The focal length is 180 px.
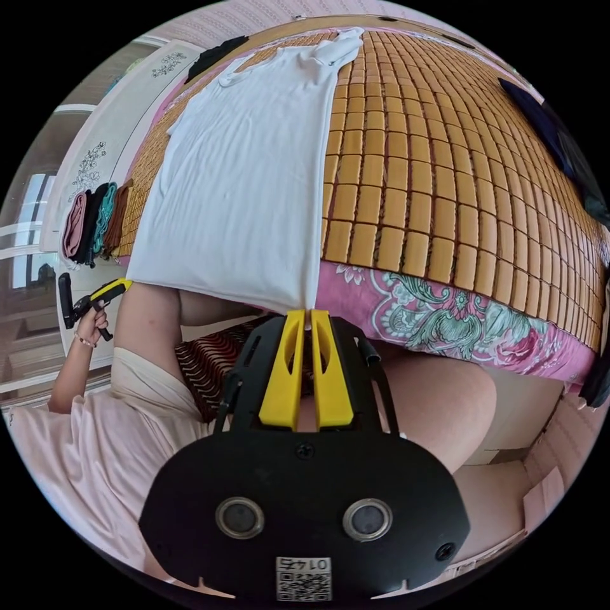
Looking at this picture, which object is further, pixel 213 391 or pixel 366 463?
pixel 213 391

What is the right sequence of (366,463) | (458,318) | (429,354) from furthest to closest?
(429,354) → (458,318) → (366,463)

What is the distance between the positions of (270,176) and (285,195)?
0.040m

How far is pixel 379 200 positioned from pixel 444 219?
0.064 m

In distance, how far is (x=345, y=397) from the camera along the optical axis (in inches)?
2.54

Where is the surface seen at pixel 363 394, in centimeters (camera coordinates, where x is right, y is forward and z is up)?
(2.2, 6.4, -3.3)

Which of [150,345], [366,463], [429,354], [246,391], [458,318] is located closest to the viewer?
[366,463]

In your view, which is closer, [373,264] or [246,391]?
[246,391]

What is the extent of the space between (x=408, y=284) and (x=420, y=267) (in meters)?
0.019

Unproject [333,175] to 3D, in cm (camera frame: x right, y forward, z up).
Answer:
(2.8, 15.1, 14.0)

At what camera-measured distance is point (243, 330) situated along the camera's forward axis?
0.468m

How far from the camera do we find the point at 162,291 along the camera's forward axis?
38.6cm

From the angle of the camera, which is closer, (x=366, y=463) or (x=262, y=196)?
(x=366, y=463)

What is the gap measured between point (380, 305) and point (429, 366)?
0.098 metres

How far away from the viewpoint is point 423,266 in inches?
5.31

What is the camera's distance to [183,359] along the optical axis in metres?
0.318

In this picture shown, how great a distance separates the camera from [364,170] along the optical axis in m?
0.139

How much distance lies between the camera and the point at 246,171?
186 millimetres

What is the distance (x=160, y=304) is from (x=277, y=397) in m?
0.473

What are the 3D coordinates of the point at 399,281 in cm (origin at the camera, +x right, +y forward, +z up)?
(8.5, 14.8, 2.8)

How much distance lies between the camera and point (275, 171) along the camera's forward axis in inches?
6.67

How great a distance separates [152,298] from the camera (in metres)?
0.353

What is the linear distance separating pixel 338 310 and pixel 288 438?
0.145 meters
